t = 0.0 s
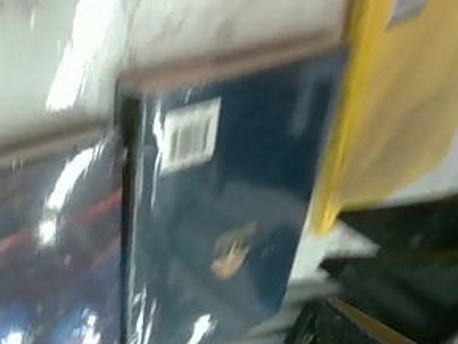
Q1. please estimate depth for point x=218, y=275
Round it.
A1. about 16 in

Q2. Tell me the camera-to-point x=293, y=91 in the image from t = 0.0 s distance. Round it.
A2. about 14 in

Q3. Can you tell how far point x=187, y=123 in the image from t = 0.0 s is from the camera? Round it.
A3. about 12 in

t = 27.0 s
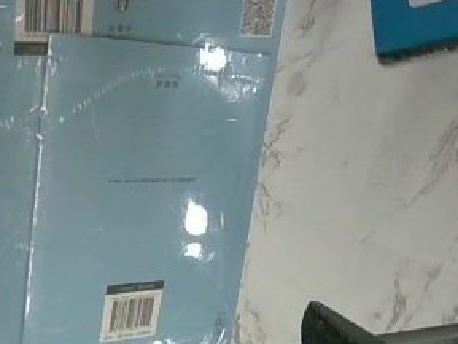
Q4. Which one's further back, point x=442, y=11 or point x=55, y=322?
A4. point x=55, y=322

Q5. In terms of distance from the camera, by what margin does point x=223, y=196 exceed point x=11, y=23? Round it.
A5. about 3 in

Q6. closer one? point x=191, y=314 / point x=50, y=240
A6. point x=50, y=240

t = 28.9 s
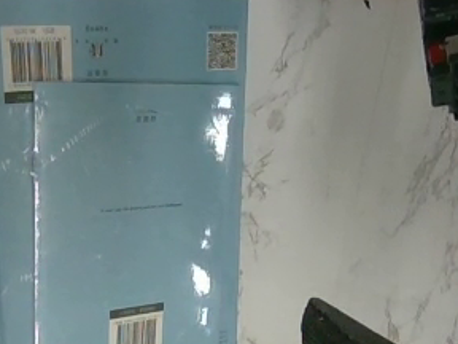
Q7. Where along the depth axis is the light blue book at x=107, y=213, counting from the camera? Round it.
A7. about 12 in

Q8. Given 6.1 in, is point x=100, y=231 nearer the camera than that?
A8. no

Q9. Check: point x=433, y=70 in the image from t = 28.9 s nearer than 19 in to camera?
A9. yes

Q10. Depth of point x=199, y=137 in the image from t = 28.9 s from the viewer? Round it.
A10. about 13 in

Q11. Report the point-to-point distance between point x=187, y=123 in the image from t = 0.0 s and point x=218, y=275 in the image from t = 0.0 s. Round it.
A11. about 5 in

